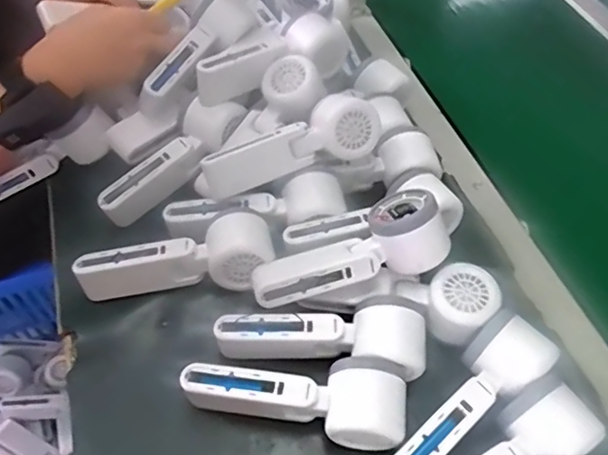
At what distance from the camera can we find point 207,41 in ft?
1.837

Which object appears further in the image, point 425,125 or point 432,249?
point 425,125

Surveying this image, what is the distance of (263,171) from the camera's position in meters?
0.508

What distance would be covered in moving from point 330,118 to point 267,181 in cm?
8.2

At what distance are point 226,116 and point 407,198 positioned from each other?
0.194 m

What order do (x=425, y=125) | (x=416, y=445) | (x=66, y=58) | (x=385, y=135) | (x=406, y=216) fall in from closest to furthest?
(x=416, y=445)
(x=406, y=216)
(x=66, y=58)
(x=385, y=135)
(x=425, y=125)

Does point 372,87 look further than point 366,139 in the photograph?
Yes

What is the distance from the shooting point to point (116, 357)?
44.7 centimetres

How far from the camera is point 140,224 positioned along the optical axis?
54.7cm

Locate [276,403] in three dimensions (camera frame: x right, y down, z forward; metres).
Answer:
(-0.020, 0.128, 0.406)

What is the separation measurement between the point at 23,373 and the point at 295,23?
732 mm

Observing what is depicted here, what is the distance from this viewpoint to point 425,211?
43.7cm

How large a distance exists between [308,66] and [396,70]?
0.125m

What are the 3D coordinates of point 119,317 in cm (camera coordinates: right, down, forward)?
(-16.0, 7.8, 48.3)

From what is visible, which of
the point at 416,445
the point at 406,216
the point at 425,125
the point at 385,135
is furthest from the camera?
the point at 425,125

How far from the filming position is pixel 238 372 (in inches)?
16.41

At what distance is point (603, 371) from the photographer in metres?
0.459

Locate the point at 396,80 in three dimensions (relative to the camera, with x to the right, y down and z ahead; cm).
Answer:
(10.0, -15.9, 59.3)

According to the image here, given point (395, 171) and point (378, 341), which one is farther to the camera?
point (395, 171)

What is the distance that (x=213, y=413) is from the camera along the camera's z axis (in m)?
0.432

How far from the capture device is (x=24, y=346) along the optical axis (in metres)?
0.945

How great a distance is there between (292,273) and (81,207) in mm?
252

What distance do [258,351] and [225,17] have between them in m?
0.344
